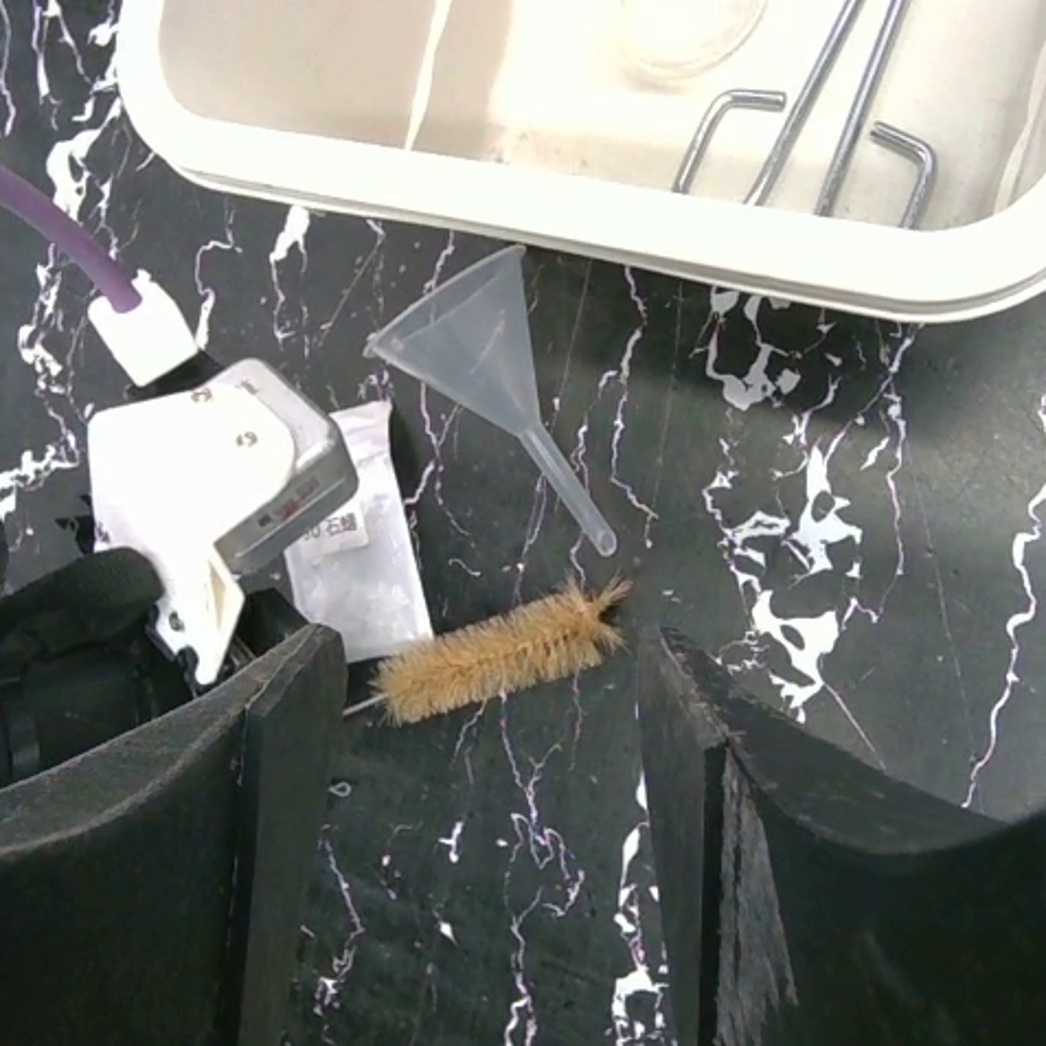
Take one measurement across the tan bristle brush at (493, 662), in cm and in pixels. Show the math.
Physical size ≈ 2.7 cm
Opposite edges: (478, 623), (505, 692)
Apparent size = √((505 - 478)² + (692 - 623)²) = 74 px
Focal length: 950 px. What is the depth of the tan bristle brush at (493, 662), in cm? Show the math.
Distance = focal length · physical size / apparent size = 950 · 2.7 / 74 = 34.7 cm
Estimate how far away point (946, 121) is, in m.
0.282
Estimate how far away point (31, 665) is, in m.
0.238
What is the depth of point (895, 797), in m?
0.078
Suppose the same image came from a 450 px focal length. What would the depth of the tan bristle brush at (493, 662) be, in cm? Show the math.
Distance = focal length · physical size / apparent size = 450 · 2.7 / 74 = 16.4 cm
